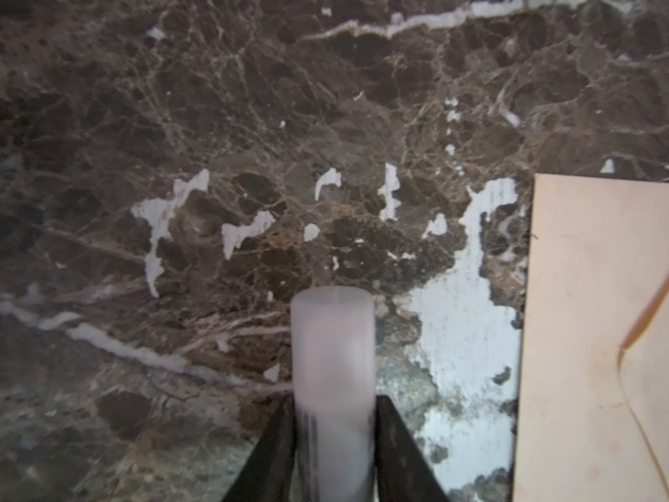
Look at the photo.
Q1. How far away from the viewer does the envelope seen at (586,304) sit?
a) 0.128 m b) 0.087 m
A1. a) 0.128 m

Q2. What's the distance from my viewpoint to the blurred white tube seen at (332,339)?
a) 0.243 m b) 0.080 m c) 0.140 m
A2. b) 0.080 m

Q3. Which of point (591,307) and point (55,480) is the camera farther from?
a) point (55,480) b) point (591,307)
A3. b) point (591,307)

